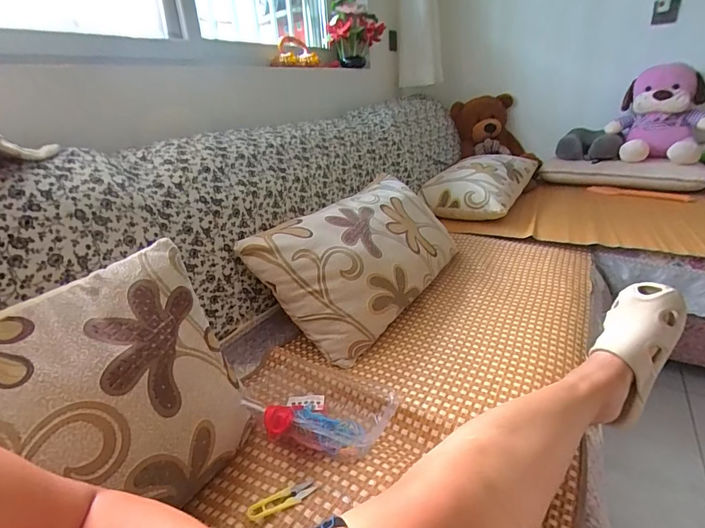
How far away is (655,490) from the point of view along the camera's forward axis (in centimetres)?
133.7

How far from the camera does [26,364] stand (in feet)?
1.424

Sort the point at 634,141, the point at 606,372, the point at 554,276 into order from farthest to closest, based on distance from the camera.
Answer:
the point at 634,141, the point at 554,276, the point at 606,372

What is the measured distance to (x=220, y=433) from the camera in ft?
1.823

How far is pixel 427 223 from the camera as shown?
1.139m

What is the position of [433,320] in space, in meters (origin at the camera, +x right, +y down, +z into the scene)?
(0.186, 0.130, 0.902)

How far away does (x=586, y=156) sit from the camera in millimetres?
1796

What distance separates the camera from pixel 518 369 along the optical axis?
73.6 centimetres

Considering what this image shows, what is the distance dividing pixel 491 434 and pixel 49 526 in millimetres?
449

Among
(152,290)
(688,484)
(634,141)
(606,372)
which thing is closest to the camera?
(152,290)

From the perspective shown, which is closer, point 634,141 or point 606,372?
point 606,372

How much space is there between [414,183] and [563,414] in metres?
1.122

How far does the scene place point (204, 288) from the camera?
75.9 cm

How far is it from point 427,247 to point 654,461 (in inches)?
45.04

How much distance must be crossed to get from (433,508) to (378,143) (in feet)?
4.118

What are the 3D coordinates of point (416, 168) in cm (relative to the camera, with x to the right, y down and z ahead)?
(26.1, -38.8, 158.5)

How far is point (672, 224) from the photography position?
1326 millimetres

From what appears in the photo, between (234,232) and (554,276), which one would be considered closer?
(234,232)

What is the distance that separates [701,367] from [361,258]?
4.068 feet

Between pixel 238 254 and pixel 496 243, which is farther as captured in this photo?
pixel 496 243

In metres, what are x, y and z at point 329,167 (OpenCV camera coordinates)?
(-0.071, -0.293, 1.180)

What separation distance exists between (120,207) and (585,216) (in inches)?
58.09

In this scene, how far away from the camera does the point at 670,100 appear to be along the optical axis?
1673 millimetres
